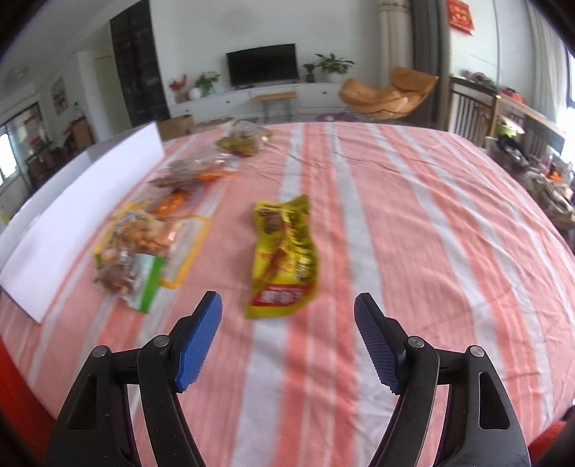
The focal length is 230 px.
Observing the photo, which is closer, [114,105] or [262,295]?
[262,295]

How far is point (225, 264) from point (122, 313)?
0.129 meters

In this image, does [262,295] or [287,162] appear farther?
[287,162]

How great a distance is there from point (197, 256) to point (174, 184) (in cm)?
13.2

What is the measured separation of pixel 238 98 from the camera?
96.06 inches

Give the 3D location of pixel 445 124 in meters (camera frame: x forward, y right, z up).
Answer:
(1.745, 1.637, 1.133)

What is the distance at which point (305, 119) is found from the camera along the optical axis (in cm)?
238.1

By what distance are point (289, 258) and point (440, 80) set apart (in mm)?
2617

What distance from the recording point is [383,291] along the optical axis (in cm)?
18.5

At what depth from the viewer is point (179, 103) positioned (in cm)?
250.1

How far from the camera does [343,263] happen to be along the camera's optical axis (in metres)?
0.213

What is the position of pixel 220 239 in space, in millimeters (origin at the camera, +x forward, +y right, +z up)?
(254, -77, -7)

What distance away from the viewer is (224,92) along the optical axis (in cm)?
248.0

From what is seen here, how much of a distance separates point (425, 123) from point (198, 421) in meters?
2.830

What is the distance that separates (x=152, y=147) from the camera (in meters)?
0.449

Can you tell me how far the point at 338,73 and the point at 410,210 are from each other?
2.787 m

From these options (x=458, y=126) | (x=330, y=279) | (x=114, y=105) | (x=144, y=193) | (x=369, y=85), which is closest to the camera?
(x=330, y=279)

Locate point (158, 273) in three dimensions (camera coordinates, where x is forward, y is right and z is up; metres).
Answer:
(0.205, -0.132, -0.040)

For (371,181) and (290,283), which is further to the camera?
(371,181)

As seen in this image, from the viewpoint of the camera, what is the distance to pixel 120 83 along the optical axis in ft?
7.207

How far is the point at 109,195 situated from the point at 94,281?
196 mm

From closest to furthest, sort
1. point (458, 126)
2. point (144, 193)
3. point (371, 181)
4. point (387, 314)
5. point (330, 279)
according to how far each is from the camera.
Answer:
point (387, 314) → point (330, 279) → point (371, 181) → point (144, 193) → point (458, 126)

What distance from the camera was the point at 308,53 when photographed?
214.2 cm
